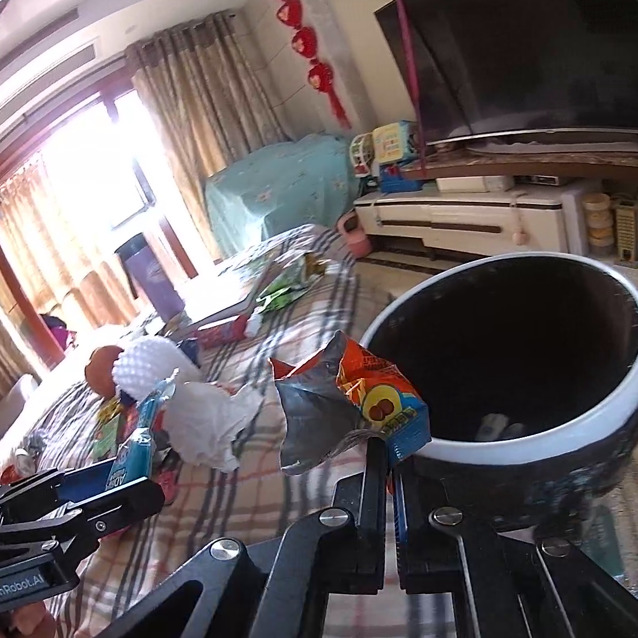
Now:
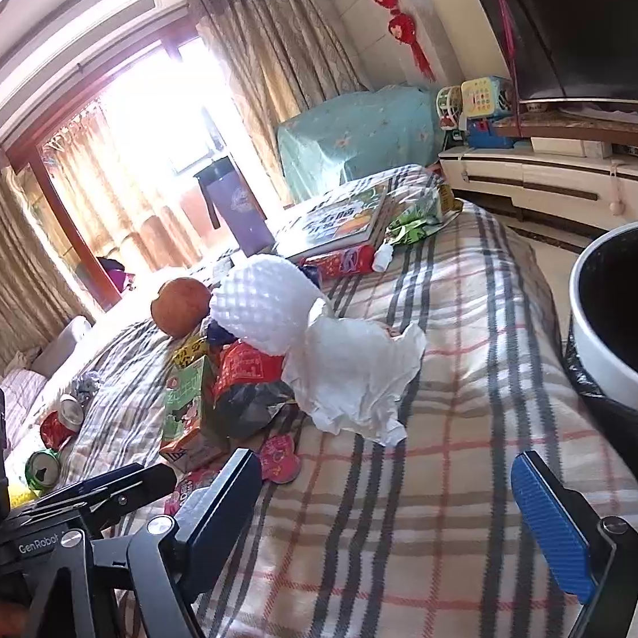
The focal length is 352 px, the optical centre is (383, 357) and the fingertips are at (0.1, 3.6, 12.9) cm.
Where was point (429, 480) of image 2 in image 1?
[248, 497]
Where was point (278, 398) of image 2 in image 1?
[167, 444]
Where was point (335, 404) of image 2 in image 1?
[194, 445]
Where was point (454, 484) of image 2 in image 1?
[261, 499]
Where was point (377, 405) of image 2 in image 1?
[219, 444]
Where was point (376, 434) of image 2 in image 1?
[220, 465]
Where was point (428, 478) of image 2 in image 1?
[248, 495]
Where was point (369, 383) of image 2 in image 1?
[213, 429]
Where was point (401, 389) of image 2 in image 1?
[236, 432]
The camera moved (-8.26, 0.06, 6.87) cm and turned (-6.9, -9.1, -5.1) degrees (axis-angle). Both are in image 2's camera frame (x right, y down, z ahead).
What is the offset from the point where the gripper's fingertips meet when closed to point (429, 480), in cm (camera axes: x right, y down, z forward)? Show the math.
Match in image 1: (248, 497)
Lens distortion: too large to triangulate
Depth ≈ 16.0 cm
Right of the camera ≈ 2.2 cm
Down from the camera ≈ 5.9 cm
From the fingertips = (right, down, depth) − fingertips = (2.2, 5.9, 16.0) − (0.1, 3.6, 12.9) = (2.1, 2.3, 3.1) cm
Between the fingers? no
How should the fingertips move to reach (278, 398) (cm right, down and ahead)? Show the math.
Match in image 1: (167, 444)
Lens distortion: too large to triangulate
Depth ≈ 22.9 cm
Right of the camera ≈ -7.1 cm
Down from the camera ≈ 2.8 cm
From the fingertips = (right, down, depth) − fingertips = (-7.1, 2.8, 22.9) − (0.1, 3.6, 12.9) = (-7.2, -0.8, 10.0) cm
Between the fingers? no
